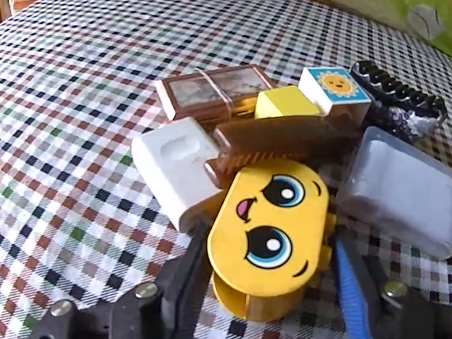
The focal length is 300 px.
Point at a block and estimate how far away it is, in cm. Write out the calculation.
Position in the image: (286, 100)
Edge pixels: (256, 103), (309, 100)
Apparent size = √((309 − 256)² + (103 − 100)²) = 53 px
Real size ≈ 3.0 cm
Depth = focal length × real size ÷ apparent size = 300 × 3.0 ÷ 53 = 17.0 cm
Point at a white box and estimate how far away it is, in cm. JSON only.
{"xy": [170, 155], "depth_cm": 12.6}
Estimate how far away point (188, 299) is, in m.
0.076
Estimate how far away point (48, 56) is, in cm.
18.9
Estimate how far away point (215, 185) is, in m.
0.121
